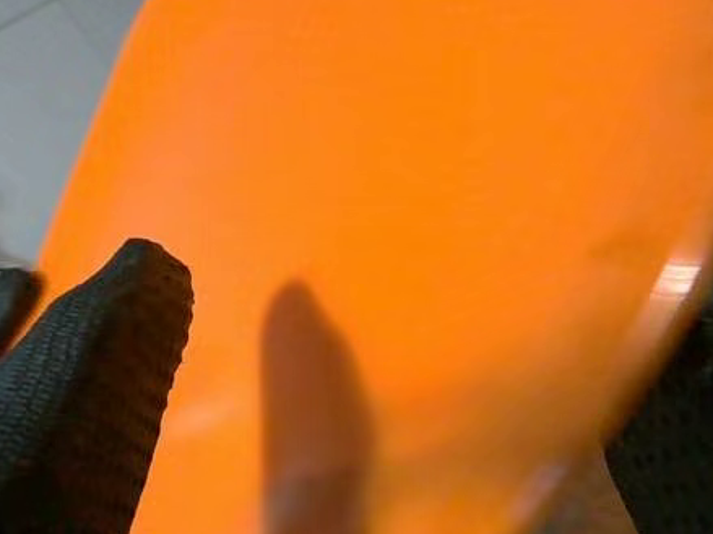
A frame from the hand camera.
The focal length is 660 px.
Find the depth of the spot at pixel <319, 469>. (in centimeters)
It's 10.0 centimeters away.
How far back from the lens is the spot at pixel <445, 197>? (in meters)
Estimated at 0.101 meters.
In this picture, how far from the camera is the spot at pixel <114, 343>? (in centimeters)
Depth: 7.3 centimeters.
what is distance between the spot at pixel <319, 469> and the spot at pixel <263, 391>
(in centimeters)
They're about 2.2 centimeters apart.
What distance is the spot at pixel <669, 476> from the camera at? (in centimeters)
The depth is 7.5 centimeters.
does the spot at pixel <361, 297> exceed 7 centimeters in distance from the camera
Yes
